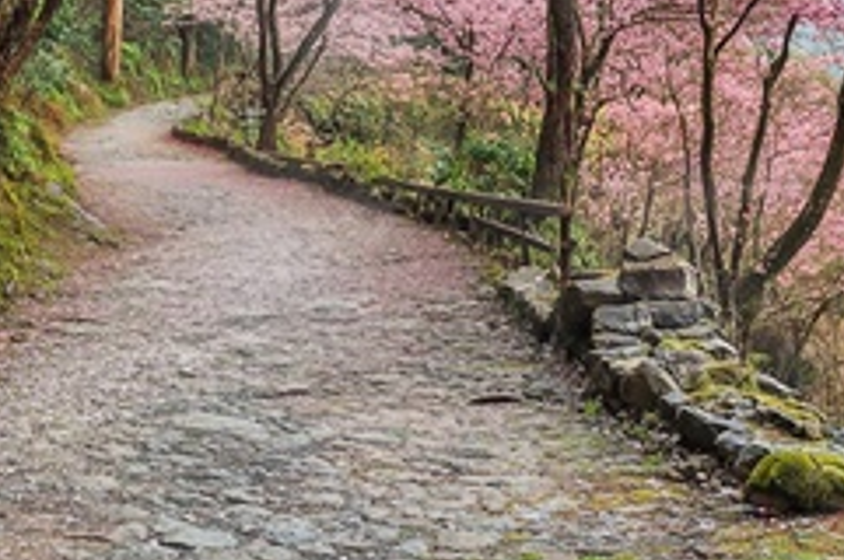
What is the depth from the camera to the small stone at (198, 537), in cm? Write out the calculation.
Opposite edges: (163, 534), (236, 543)
Real size parallel to the image plane ≈ 32.5 cm
Apparent size = sqrt((236 - 163)^2 + (543 - 534)^2) = 74 px
Focal length ≈ 1110 px
Distance = focal length * real size / apparent size = 1110 * 32.5 / 74 = 487.5 cm
